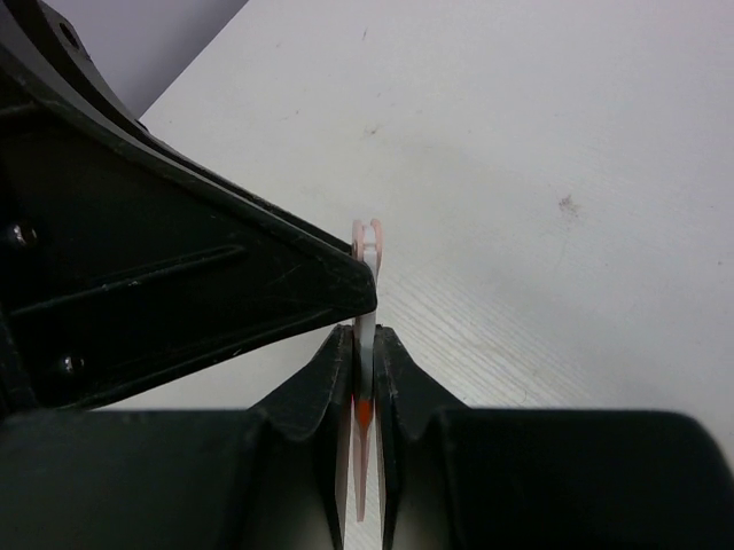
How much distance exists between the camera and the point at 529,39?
0.42m

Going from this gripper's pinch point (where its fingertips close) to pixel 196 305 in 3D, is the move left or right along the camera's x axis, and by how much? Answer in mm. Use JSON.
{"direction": "left", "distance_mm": 39}

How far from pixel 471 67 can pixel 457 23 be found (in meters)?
0.06

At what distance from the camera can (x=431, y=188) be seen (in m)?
0.40

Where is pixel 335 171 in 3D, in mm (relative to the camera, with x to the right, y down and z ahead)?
(-26, -98, 433)

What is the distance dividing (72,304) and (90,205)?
2.2cm

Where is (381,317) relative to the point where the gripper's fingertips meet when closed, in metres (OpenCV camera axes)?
(0.015, 0.015, 0.217)

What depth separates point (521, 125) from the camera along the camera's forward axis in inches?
15.42

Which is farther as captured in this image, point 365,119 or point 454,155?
point 365,119

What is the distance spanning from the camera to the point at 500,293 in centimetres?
34.5

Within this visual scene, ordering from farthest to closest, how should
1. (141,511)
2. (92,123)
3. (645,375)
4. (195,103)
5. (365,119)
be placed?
(195,103) > (365,119) > (645,375) > (92,123) > (141,511)

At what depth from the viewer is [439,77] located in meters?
0.44

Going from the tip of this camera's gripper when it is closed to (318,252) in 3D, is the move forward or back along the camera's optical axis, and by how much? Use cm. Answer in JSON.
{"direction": "back", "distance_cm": 4.0}

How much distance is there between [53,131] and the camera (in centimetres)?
9.1

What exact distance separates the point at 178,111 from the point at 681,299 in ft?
1.76

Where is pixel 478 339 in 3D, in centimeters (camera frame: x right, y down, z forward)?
(8.7, 5.0, 33.8)

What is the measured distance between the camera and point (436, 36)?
0.46 m

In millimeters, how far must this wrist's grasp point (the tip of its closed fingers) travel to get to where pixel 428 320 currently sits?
212

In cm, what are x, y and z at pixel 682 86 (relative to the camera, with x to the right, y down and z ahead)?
(25.9, -15.1, 36.1)

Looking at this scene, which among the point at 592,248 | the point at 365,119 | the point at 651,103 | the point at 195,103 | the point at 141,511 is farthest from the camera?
the point at 195,103

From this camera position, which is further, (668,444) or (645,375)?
(645,375)

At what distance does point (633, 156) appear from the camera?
1.156 feet

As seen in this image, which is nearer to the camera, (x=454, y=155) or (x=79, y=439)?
(x=79, y=439)

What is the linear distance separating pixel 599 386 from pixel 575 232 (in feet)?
0.38

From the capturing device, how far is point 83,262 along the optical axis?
9.7 cm

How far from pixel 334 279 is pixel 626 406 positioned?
10.64 inches

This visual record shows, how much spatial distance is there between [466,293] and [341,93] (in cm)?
25.5
